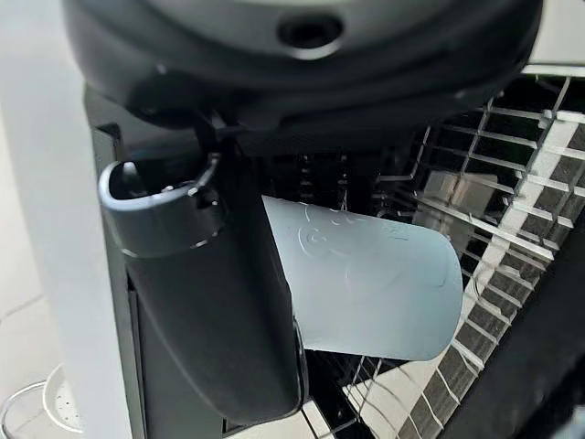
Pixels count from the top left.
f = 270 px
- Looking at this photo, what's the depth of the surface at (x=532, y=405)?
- 17.8 centimetres
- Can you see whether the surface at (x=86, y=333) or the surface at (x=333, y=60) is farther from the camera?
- the surface at (x=86, y=333)
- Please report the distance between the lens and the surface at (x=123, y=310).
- 19.0 centimetres
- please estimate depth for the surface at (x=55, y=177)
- 14.4 centimetres
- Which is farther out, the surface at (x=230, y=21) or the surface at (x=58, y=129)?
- the surface at (x=58, y=129)
